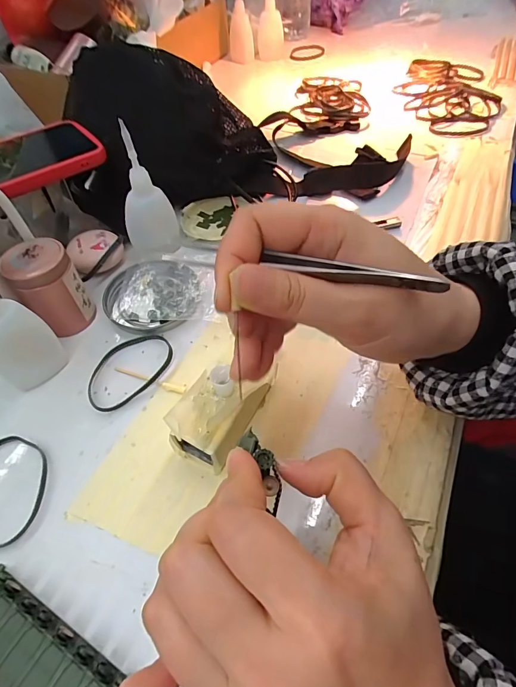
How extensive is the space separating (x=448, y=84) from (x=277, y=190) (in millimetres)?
353

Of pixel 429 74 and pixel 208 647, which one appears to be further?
pixel 429 74

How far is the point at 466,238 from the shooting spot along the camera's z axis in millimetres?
362

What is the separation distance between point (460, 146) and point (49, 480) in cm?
53.8

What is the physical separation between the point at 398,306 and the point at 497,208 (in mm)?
302

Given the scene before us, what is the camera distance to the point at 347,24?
78.1 cm

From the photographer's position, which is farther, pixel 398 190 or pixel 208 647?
pixel 398 190

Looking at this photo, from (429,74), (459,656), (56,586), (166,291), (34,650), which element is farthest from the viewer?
(429,74)

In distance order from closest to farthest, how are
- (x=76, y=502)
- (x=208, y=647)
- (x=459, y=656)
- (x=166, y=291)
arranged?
(x=208, y=647), (x=459, y=656), (x=76, y=502), (x=166, y=291)

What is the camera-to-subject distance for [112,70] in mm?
349

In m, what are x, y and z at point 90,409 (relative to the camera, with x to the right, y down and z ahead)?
(-0.117, 0.046, 0.271)

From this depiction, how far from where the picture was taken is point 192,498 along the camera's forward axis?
0.234m

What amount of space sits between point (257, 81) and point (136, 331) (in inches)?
21.25

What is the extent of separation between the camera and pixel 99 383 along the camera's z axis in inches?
11.19

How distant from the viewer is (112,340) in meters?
0.307

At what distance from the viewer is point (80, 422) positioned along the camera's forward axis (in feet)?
0.869

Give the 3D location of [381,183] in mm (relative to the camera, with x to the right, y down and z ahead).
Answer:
(130, -169, 410)

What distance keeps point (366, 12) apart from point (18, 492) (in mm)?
996

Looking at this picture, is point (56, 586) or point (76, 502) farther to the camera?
point (76, 502)

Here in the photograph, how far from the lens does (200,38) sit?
0.624m

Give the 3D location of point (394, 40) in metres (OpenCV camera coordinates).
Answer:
(0.283, -0.631, 0.807)

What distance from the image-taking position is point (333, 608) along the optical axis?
11.2 cm

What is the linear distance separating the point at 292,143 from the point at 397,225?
0.203 meters
